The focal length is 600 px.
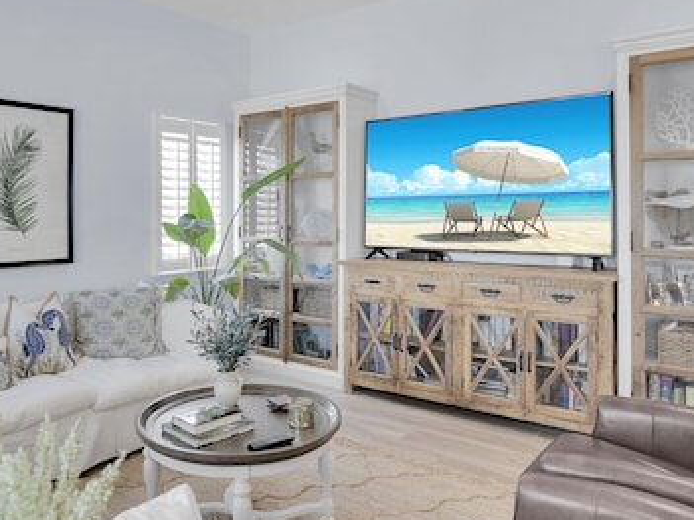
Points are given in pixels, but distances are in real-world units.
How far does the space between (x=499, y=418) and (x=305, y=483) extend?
1533 millimetres

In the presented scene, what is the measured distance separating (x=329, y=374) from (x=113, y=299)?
1736 millimetres

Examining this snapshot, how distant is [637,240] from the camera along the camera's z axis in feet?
11.4

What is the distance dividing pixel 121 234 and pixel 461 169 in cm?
243

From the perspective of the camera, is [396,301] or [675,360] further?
[396,301]

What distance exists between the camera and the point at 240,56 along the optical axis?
16.9ft

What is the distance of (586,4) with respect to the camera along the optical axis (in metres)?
3.79

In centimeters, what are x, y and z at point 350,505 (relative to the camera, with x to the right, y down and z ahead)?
(0, 109, 284)

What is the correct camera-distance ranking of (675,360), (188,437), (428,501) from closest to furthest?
(188,437), (428,501), (675,360)

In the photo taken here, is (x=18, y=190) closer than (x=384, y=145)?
Yes

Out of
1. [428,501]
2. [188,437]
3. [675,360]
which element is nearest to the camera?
[188,437]

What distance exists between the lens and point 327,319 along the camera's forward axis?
4.69 metres

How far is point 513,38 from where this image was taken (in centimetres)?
404

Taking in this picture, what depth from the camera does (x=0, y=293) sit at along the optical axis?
351 centimetres

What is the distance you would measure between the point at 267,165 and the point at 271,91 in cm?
75

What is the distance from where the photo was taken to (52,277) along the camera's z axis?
3777 mm

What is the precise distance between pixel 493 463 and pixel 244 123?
3.11 meters

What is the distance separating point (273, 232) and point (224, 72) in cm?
147

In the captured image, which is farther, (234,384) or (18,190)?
(18,190)

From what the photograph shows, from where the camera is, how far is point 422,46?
4.38 meters

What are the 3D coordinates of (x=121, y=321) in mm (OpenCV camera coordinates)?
(-1384, 373, 3580)

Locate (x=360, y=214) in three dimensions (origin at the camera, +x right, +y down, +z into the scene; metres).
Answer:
(0.09, -0.36, 4.66)

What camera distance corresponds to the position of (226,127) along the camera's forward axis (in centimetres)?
500
